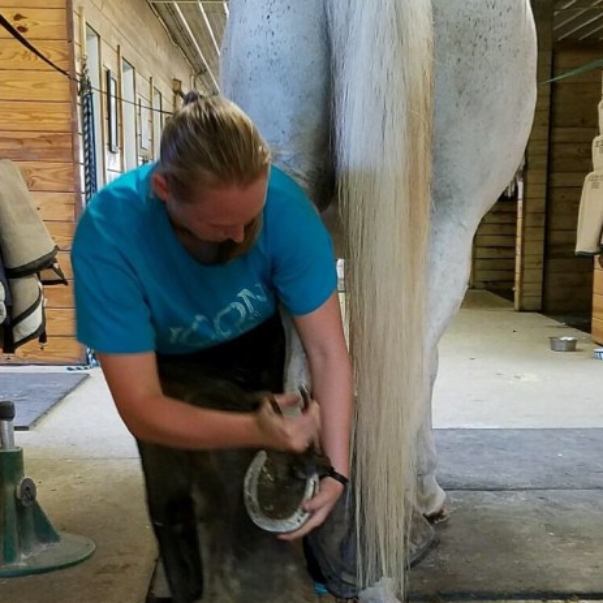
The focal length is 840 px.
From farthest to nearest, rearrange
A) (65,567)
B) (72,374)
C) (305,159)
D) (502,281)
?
(502,281) > (72,374) > (65,567) > (305,159)

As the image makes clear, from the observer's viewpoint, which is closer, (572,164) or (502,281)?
(572,164)

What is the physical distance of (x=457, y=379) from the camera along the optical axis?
4.36 meters

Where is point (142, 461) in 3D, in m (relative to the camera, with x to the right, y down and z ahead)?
(-0.25, 0.26, 1.33)

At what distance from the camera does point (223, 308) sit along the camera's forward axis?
4.33 feet

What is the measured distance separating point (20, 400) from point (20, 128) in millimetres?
1722

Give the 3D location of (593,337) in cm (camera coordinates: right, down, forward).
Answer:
(202, 25, 581)

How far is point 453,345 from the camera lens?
5569 mm

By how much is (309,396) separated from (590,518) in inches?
48.0

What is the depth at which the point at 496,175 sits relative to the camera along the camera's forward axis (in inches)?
65.1

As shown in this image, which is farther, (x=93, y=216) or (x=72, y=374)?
(x=72, y=374)

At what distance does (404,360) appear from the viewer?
1367 millimetres

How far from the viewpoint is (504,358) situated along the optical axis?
5.06m

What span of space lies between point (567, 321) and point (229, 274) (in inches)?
247

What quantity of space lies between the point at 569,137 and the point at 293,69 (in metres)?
6.91

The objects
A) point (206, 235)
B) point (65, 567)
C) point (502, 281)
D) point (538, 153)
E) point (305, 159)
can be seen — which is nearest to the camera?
point (206, 235)

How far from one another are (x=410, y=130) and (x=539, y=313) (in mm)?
6599

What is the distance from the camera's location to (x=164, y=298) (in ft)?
4.13

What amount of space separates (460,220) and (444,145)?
5.7 inches

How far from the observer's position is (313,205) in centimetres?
150

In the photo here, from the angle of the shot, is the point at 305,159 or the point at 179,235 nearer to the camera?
the point at 179,235

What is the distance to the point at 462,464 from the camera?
2671 mm

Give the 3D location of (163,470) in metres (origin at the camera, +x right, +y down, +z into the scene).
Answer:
(-0.21, 0.26, 1.29)
